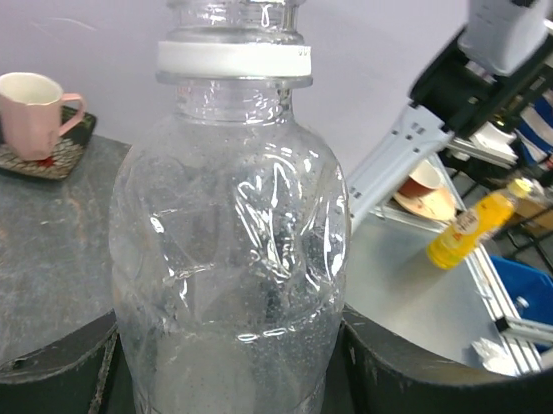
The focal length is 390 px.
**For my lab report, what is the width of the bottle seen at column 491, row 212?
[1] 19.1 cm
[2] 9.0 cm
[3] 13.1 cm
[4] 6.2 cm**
[4]

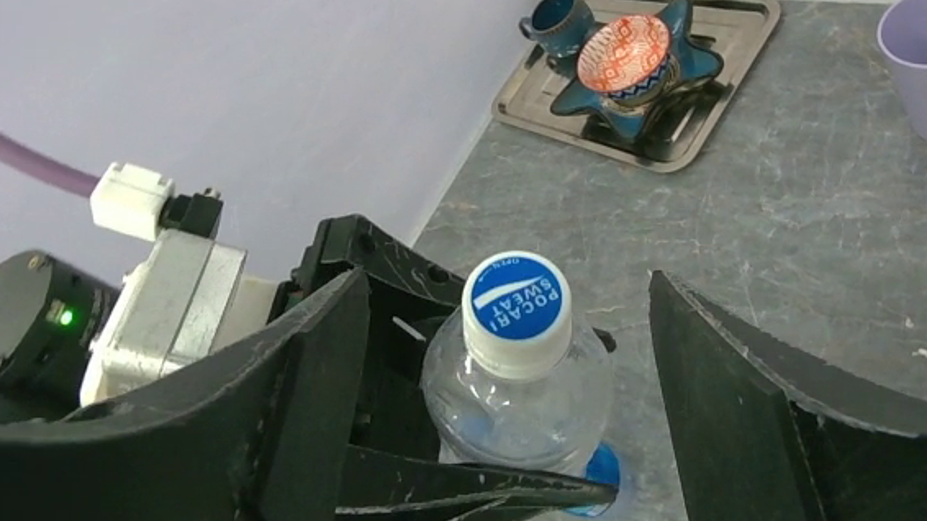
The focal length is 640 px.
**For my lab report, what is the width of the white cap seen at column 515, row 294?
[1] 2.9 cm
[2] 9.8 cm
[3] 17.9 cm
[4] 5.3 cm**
[1]

